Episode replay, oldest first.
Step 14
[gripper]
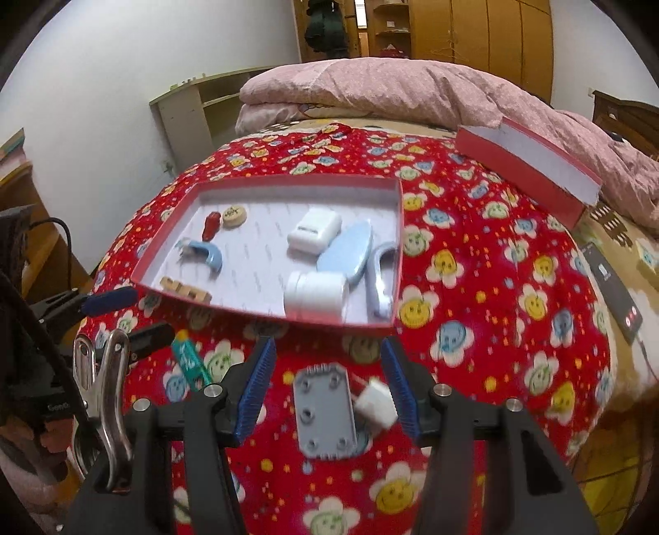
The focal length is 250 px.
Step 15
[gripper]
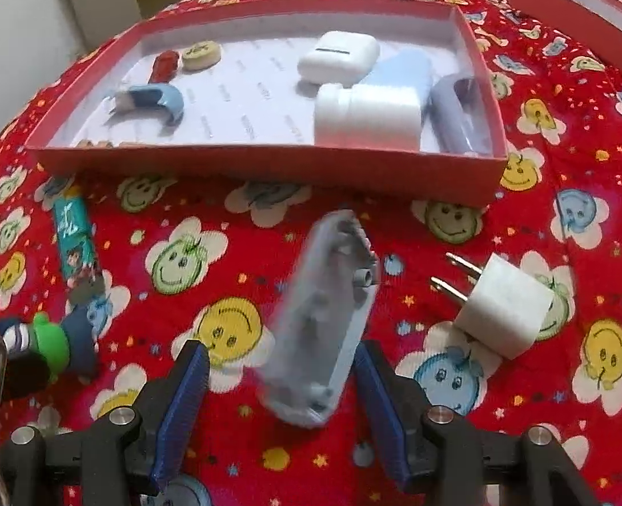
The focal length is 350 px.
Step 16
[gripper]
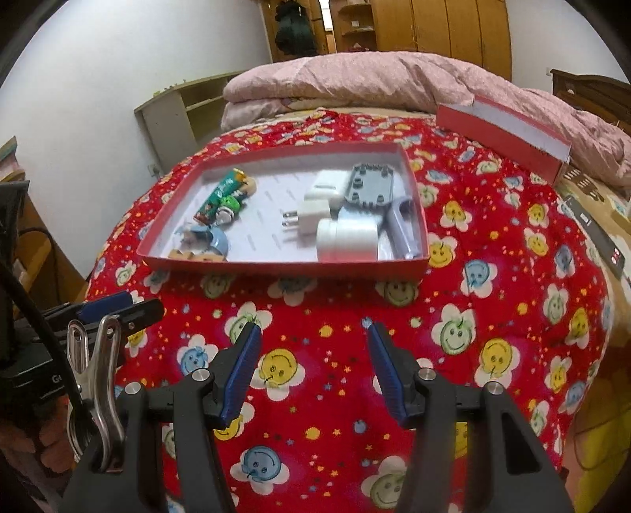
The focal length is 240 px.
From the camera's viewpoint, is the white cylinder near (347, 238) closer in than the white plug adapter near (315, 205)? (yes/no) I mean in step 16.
yes
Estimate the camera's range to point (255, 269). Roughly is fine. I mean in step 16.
188 mm
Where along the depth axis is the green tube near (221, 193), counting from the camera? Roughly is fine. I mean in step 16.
258 mm
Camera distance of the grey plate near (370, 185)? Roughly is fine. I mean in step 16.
227 mm
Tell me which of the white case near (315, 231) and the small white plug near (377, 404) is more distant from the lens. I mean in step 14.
the white case
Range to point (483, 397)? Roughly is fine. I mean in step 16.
59 mm
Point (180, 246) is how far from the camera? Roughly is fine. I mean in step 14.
286 mm
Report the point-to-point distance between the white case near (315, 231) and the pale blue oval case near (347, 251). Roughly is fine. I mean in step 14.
36 mm
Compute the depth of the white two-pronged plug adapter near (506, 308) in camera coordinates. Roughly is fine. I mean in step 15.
102 mm
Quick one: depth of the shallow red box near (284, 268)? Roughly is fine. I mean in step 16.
181 mm
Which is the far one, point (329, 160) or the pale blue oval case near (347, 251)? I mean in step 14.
point (329, 160)
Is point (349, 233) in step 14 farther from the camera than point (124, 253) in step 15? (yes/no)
yes
